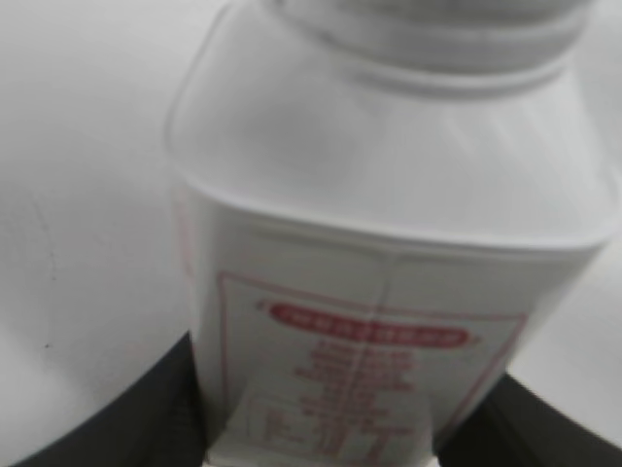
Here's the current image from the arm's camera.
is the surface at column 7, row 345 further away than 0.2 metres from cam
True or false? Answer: False
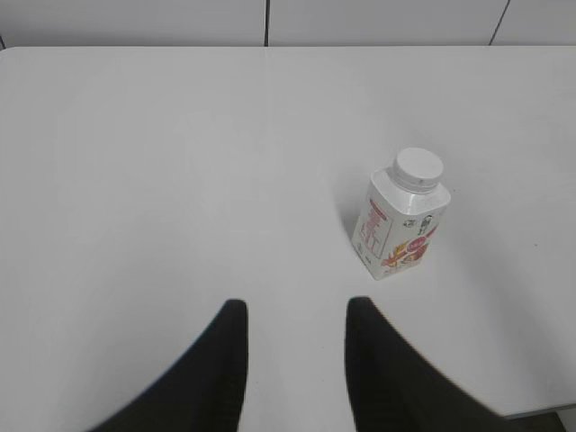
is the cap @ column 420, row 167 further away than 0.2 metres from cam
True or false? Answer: True
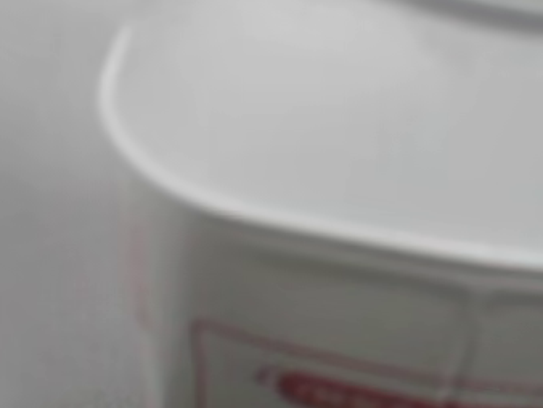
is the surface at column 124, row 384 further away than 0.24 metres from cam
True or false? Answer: False
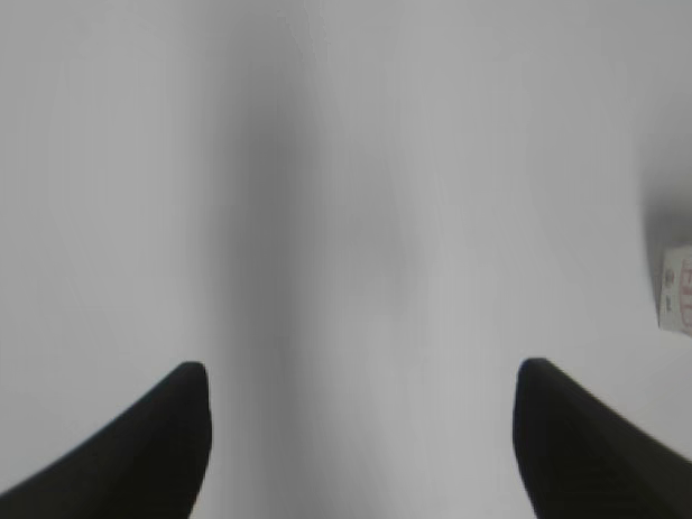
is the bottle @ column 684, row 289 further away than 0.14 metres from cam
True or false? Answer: True
